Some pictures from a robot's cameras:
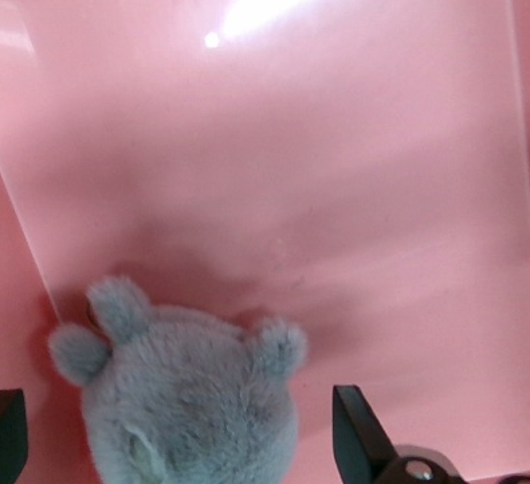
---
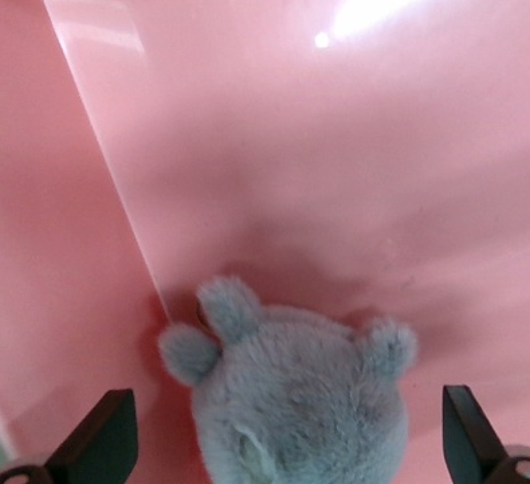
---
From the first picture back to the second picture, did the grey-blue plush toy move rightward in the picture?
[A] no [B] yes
B
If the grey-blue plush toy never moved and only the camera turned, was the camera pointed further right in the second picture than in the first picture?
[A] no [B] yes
A
